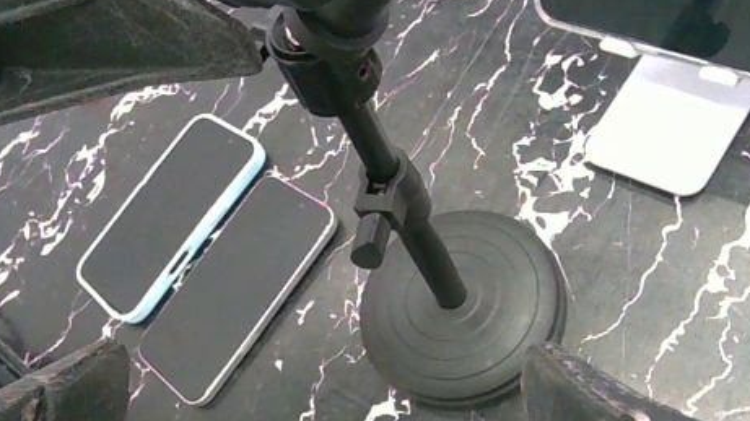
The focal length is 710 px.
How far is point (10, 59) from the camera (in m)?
0.160
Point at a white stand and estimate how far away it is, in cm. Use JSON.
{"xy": [675, 112], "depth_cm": 37.8}
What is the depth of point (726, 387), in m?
0.323
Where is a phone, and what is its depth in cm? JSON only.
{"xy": [197, 181], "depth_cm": 48.7}
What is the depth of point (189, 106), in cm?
53.9
